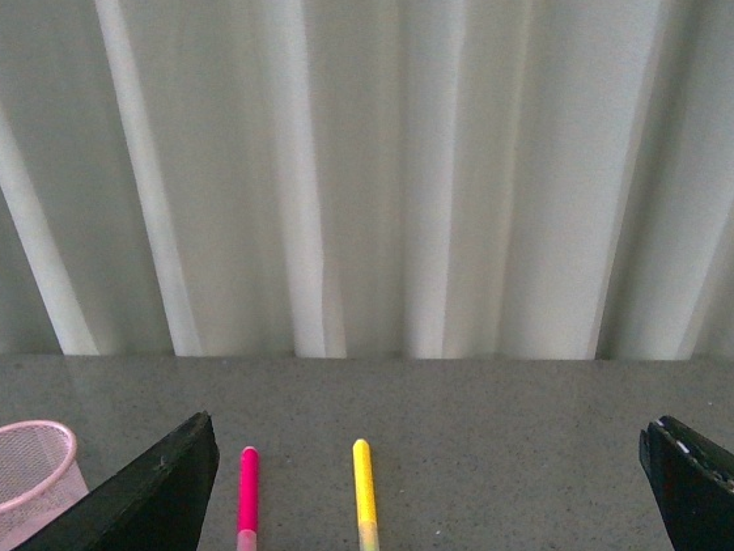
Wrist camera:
Report the depth value at the pink pen at (249, 480). (Unit: centimetres) A rough figure will do.
About 46 cm.
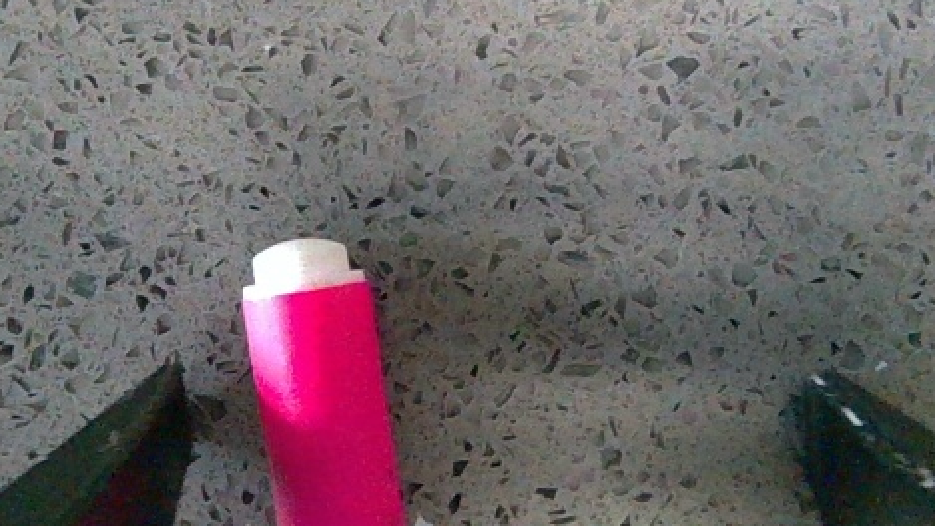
Report the depth value at the pink pen at (310, 309). (Unit: centimetres) A rough figure will do.
About 9 cm.
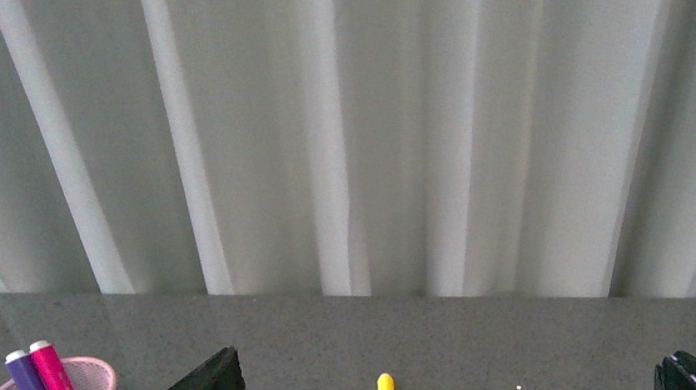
Report the depth value at the pink pen at (45, 360). (Unit: centimetres) A rough figure will do.
About 37 cm.
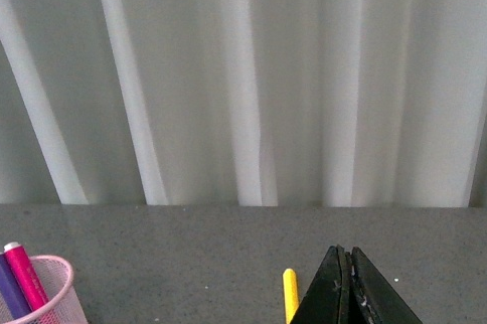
Report the depth value at the pink pen at (16, 257). (Unit: centimetres) A rough figure will do.
About 37 cm.
